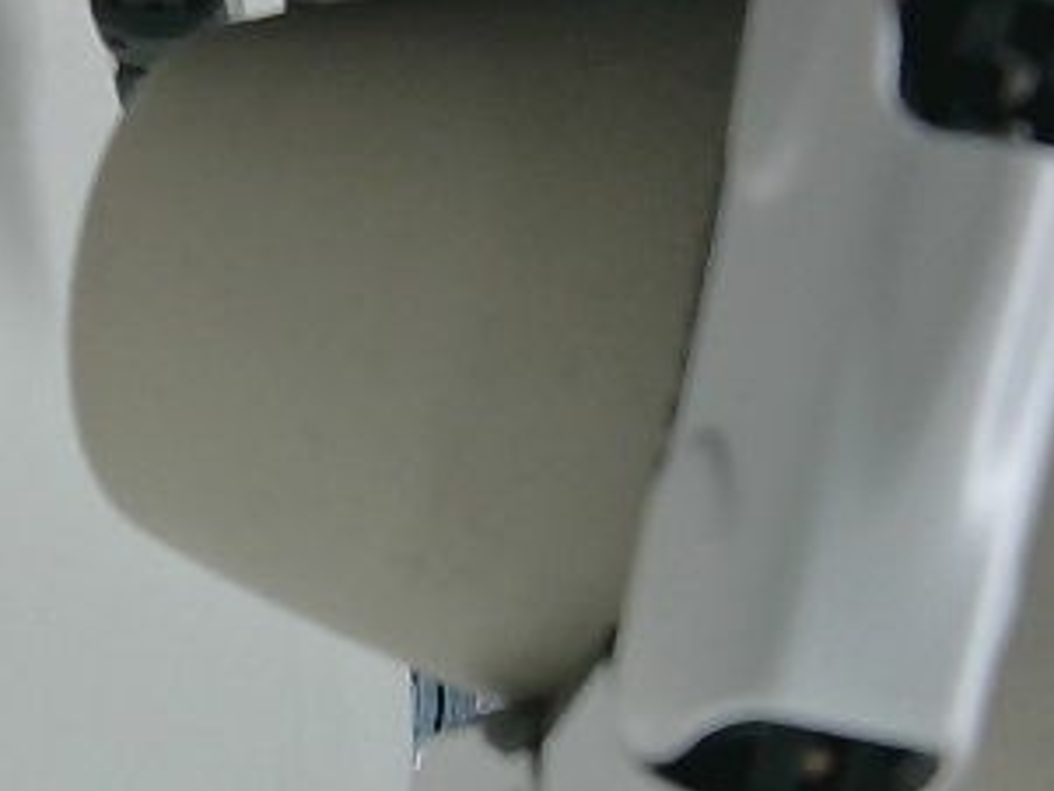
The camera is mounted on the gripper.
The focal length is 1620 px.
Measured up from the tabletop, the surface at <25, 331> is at 0 cm.
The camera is 14 cm above the tabletop.
